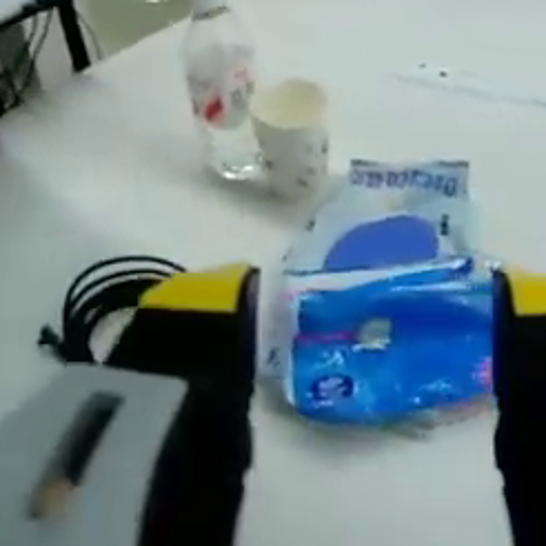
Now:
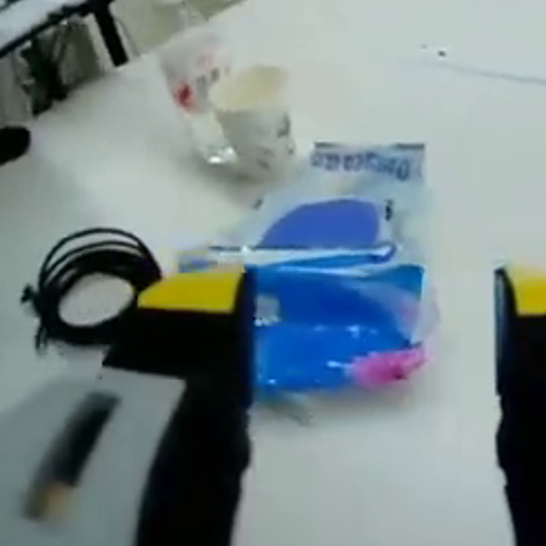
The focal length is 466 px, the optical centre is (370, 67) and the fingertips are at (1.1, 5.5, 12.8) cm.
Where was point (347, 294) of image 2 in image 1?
[459, 309]
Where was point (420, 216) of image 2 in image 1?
[473, 230]
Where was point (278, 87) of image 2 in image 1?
[320, 104]
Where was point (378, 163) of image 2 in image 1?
[424, 180]
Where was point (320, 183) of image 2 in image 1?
[366, 201]
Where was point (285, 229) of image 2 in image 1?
[347, 249]
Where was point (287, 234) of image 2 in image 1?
[351, 254]
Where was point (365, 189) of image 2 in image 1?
[417, 206]
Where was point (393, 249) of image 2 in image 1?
[469, 263]
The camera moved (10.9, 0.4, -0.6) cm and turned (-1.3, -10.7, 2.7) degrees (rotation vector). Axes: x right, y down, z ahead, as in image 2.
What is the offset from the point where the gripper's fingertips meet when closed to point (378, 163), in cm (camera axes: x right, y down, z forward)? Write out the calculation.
Match in image 1: (424, 180)
Lens distortion: small
Without the rotation = (424, 180) rotated by (1.3, 10.7, -2.7) degrees = (520, 168)
Parallax in x = 520 - 378 = 142 px
Pixels from centre = 520 - 370 = 150 px
Depth = (focal length * move right - pixels from centre * move ahead) / parallax = (466 * 10.9 - 150 * (-0.6)) / 142 = (5079.4 - (-90)) / 142 = 5169.4 / 142 = 36.4 cm
Right of the camera = (x - centre x) * depth / focal length = (378 - 370) * 36.4 / 466 = 0.6 cm
Down from the camera = (y - centre y) * depth / focal length = (163 - 67) * 36.4 / 466 = 7.5 cm
Offset = (right, down, depth) - fingertips = (0.6, 7.5, 36.4) - (1.1, 5.5, 12.8) = (-0.5, 2.0, 23.6) cm
Is that point where the fingertips would close? no
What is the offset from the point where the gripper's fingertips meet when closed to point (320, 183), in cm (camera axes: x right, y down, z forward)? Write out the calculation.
Match in image 1: (366, 201)
Lens distortion: small
Without the rotation = (366, 201) rotated by (1.3, 10.7, -2.7) degrees = (460, 190)
Parallax in x = 460 - 320 = 140 px
Pixels from centre = 460 - 370 = 90 px
Depth = (focal length * move right - pixels from centre * move ahead) / parallax = (466 * 10.9 - 90 * (-0.6)) / 140 = (5079.4 - (-54)) / 140 = 5133.4 / 140 = 36.7 cm
Right of the camera: about -4.1 cm
Down from the camera: about 9.3 cm
Offset = (right, down, depth) - fingertips = (-4.1, 9.3, 36.7) - (1.1, 5.5, 12.8) = (-5.2, 3.8, 23.9) cm
Is that point where the fingertips would close? no
